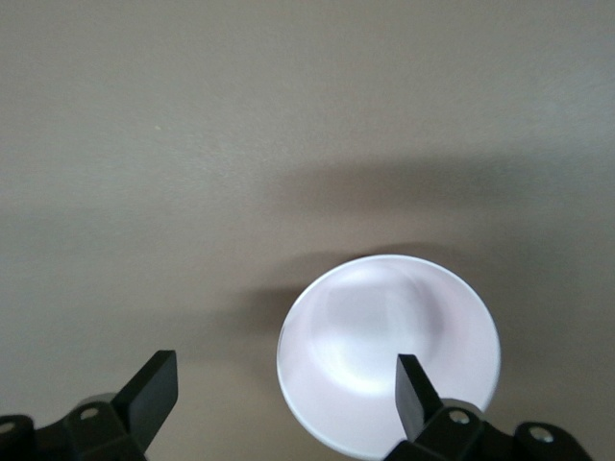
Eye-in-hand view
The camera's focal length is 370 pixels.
The gripper tips — how far from the pink bowl at (x=384, y=350)? Tell me briefly.
=> 9.7 centimeters from the fingertips.
